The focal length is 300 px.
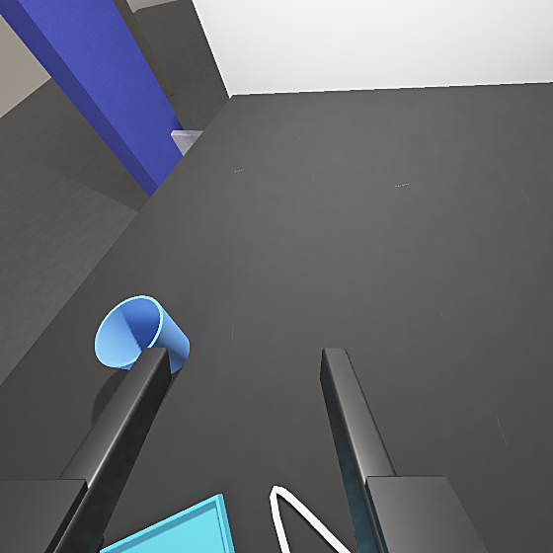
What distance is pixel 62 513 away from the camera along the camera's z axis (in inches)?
2.76

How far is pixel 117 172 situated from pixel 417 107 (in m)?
2.11

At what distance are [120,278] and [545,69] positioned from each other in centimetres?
70.2

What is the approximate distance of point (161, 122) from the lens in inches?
47.99

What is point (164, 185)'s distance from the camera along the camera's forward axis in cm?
57.0

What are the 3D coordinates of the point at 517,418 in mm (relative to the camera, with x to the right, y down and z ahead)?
(201, 118, 250)

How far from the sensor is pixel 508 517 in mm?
221

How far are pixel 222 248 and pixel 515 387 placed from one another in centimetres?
36.7

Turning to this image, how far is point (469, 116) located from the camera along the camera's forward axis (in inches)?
17.89

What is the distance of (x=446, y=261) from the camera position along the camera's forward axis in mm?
340

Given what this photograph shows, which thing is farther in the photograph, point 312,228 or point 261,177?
point 261,177

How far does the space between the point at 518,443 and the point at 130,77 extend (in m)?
1.38

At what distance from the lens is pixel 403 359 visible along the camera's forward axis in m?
0.30

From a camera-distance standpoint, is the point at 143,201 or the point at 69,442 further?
the point at 143,201

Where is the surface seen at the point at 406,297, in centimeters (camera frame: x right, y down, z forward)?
(14.2, 2.3, 33.0)

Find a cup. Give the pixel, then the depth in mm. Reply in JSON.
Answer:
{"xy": [138, 333], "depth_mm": 358}

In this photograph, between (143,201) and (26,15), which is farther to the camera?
(143,201)

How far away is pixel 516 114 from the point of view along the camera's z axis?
0.43m
